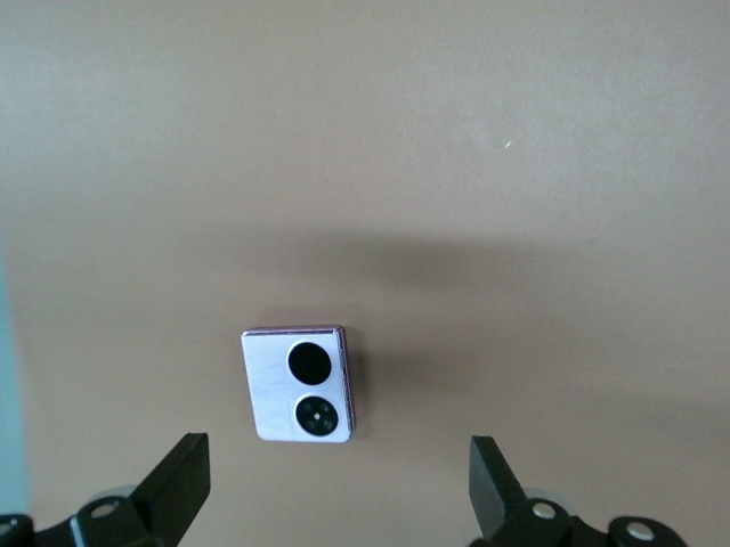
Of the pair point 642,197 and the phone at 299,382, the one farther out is the phone at 299,382.
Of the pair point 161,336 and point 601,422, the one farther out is point 161,336.
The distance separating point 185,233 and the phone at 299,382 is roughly 0.14 metres.
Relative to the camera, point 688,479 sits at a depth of 0.28 metres.
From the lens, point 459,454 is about 0.32 metres away.
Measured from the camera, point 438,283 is 0.29 metres away.
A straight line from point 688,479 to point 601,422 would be 0.06 metres long.
